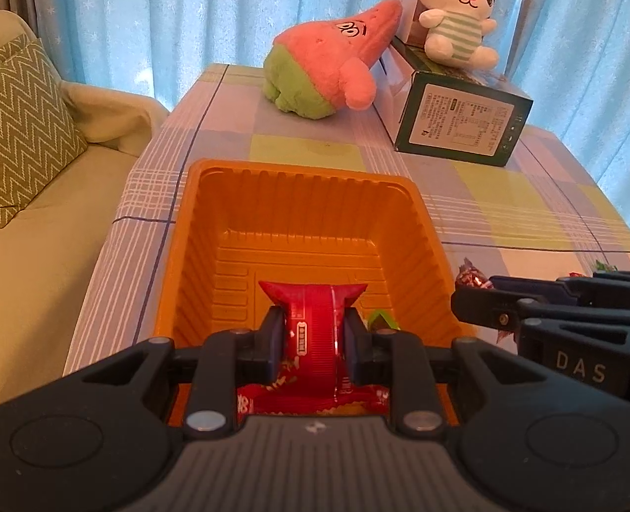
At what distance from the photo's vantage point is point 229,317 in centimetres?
29.6

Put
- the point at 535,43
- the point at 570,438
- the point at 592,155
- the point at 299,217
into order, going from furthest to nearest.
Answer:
1. the point at 592,155
2. the point at 535,43
3. the point at 299,217
4. the point at 570,438

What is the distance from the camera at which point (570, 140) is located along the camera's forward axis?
2.534 feet

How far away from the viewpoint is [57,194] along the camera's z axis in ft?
2.565

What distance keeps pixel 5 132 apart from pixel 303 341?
96.2 centimetres

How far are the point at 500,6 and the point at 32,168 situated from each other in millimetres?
1161

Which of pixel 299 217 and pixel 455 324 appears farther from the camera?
pixel 299 217

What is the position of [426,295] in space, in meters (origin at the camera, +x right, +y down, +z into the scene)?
(0.091, 0.033, 0.293)

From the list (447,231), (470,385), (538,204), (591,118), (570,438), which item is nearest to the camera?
(570,438)

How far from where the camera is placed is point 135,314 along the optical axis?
0.280 m

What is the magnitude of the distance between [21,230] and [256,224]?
29.03 inches

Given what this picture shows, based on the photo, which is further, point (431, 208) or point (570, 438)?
point (431, 208)

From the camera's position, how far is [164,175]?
393 mm

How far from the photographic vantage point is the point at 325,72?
1.539 ft

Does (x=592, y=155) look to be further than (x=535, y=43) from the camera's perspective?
Yes

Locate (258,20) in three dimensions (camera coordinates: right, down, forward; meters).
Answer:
(-0.133, -0.541, 0.723)

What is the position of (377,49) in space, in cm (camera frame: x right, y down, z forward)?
(9.8, -32.0, 50.8)

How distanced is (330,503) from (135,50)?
120.2 cm

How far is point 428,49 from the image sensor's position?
0.414 m

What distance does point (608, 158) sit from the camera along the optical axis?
0.736 metres

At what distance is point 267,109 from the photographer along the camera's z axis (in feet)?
1.750

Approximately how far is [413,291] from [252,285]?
0.140 m

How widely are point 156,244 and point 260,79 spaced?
1.376 feet
